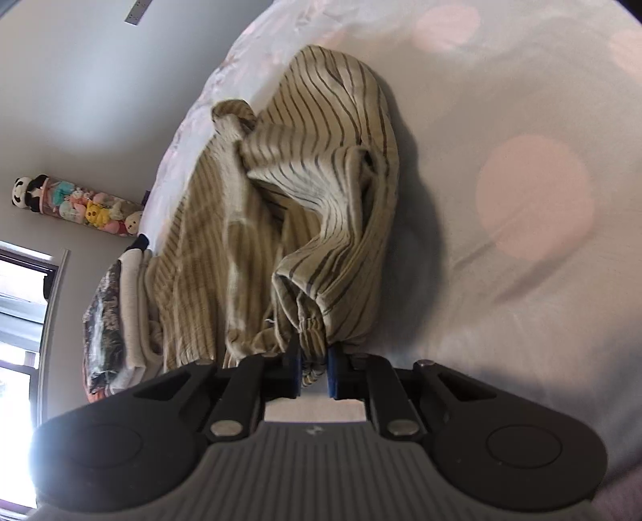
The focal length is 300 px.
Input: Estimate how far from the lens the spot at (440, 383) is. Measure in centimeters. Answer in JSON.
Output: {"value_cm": 7.4}
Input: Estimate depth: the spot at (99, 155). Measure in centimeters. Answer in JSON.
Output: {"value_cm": 153.1}
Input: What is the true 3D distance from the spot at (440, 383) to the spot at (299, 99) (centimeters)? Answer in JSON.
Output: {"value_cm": 21.1}
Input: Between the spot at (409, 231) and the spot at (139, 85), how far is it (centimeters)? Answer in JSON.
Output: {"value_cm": 191.6}
